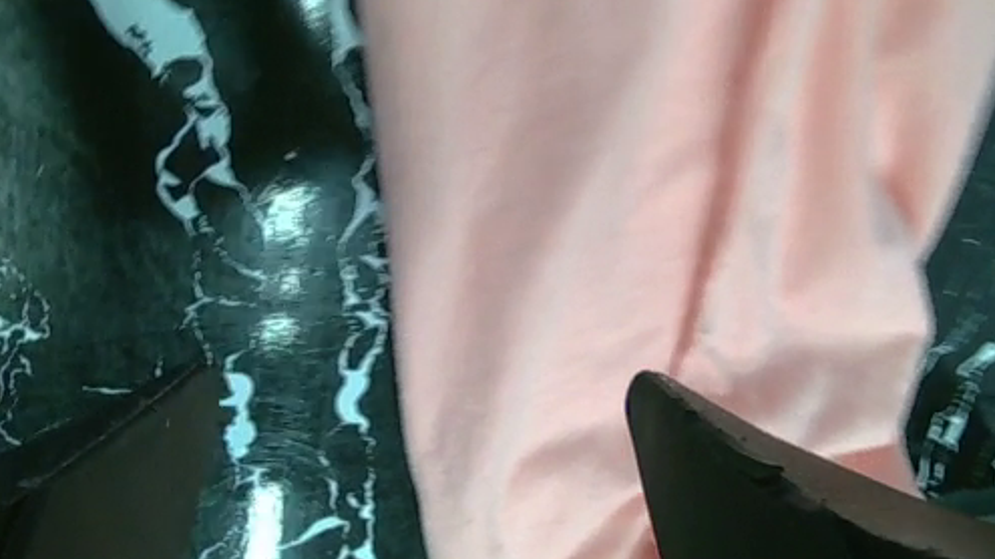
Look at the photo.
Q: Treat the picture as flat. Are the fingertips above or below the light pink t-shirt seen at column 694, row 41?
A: The fingertips appear below the light pink t-shirt seen at column 694, row 41 in the picture.
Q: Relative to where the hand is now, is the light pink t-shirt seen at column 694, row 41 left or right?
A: Looks like right.
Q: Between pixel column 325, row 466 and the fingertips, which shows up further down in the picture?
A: In the picture, pixel column 325, row 466 appears further down.
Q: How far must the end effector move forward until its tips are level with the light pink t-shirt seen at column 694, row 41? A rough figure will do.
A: 10 cm or so.
